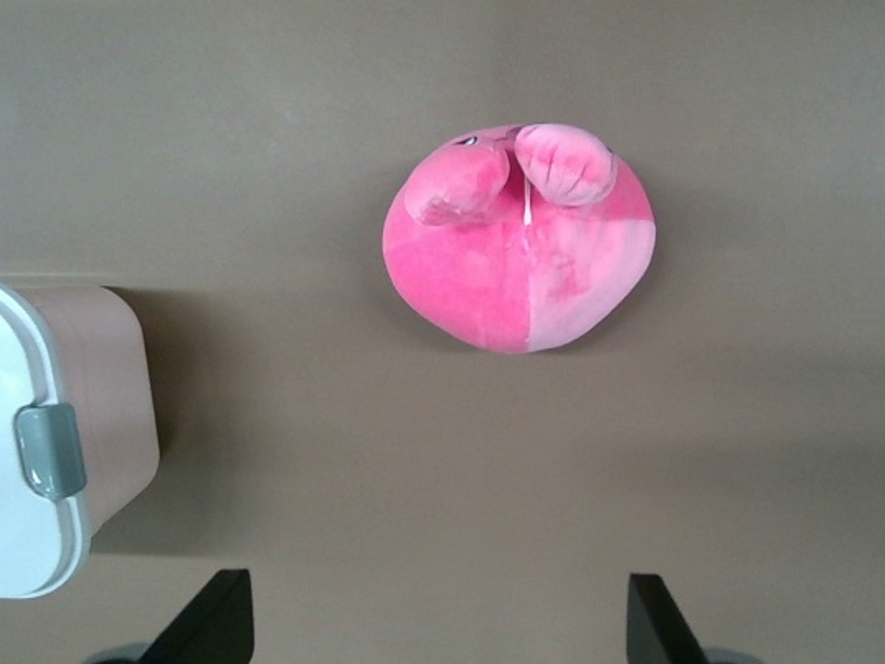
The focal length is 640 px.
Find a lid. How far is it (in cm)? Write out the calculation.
Location: (20, 471)
Edge pixels: (23, 299), (23, 597)
Apparent span = 597 − 299 = 298 px
True span ≈ 21.3 cm
Distance = focal length × true span ÷ apparent span = 640 × 21.3 ÷ 298 = 45.7 cm
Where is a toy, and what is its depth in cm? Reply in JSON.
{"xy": [520, 230], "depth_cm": 37.7}
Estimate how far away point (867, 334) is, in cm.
50.1
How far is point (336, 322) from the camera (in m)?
0.543
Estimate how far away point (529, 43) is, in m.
0.476
